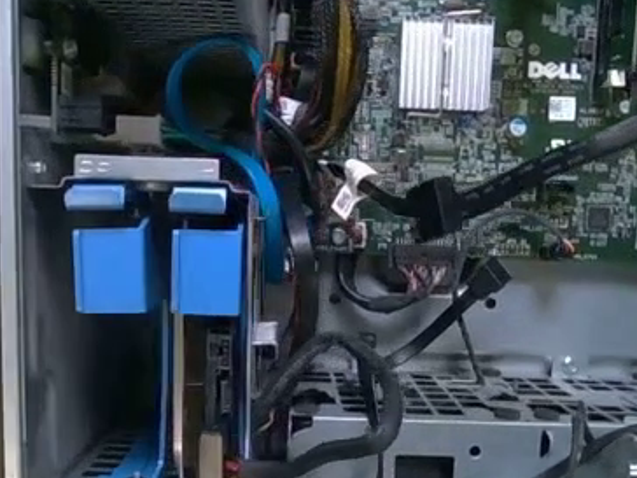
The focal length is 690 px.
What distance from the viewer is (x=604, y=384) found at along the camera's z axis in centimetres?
34.9

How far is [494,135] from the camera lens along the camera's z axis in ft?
1.143

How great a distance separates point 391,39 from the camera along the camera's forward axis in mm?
344

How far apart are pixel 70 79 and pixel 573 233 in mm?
247

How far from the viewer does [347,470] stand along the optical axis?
268 millimetres

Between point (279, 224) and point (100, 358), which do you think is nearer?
point (279, 224)

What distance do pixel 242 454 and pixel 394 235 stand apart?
160 millimetres

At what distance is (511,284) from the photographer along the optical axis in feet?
1.194

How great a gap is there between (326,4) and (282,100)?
0.050 m

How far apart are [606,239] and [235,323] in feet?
0.722

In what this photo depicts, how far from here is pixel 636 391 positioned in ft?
1.108

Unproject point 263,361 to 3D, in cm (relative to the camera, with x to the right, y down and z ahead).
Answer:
(-2.1, 4.7, 26.3)

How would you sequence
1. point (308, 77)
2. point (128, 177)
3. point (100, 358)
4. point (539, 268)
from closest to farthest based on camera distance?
1. point (128, 177)
2. point (100, 358)
3. point (308, 77)
4. point (539, 268)

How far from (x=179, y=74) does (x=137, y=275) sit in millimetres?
95

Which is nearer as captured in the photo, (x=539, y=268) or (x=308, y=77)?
(x=308, y=77)

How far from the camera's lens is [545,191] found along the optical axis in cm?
34.9

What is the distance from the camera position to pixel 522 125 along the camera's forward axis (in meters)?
0.341

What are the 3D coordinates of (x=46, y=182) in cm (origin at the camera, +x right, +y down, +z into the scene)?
(-8.5, -1.7, 21.4)

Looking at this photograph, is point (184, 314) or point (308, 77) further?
point (308, 77)

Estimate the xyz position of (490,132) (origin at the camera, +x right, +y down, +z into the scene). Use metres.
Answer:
(0.084, -0.052, 0.348)

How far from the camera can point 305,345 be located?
0.254m

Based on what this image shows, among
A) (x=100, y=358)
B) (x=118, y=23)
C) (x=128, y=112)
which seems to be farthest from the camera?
(x=100, y=358)

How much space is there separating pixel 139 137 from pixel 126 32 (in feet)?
0.122
